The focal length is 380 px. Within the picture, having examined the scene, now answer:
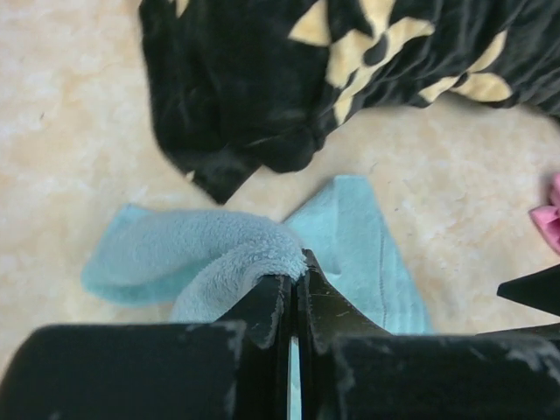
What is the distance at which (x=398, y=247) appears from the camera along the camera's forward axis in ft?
1.456

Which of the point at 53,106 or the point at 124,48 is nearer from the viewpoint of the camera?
the point at 53,106

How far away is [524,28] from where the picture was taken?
405 millimetres

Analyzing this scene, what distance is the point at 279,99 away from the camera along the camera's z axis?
0.341 m

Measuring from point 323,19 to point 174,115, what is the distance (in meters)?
0.167

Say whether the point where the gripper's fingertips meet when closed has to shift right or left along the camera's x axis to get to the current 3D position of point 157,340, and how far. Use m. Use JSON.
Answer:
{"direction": "left", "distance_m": 0.017}

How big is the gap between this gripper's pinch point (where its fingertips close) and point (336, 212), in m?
0.266

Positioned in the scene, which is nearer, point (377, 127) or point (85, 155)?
point (85, 155)

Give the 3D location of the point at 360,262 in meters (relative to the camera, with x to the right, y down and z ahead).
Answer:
(0.089, 0.059, 0.418)

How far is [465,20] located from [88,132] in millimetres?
394

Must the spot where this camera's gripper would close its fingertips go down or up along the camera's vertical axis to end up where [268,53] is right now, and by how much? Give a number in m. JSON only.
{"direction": "up", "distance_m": 0.150}

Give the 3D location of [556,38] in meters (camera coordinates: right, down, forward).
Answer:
(0.324, -0.202, 0.425)

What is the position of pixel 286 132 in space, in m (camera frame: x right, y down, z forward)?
(0.007, -0.075, 0.369)

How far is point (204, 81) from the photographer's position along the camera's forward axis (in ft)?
1.143

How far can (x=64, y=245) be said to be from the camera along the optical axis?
1.112 ft

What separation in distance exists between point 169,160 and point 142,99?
7.2cm

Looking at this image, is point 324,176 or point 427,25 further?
point 324,176

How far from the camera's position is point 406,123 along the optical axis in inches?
19.63

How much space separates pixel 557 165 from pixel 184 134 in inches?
22.44

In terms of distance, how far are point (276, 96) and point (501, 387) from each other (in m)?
0.330

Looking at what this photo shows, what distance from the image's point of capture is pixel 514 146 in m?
0.555

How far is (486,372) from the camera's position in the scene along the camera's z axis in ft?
0.099

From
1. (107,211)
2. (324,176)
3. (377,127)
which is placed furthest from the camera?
(377,127)

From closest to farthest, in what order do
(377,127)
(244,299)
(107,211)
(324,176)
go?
(244,299) < (107,211) < (324,176) < (377,127)

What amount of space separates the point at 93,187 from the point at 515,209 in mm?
536

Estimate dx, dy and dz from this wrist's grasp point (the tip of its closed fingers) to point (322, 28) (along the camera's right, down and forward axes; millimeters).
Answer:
(29, -172, 166)

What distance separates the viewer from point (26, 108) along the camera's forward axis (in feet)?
1.178
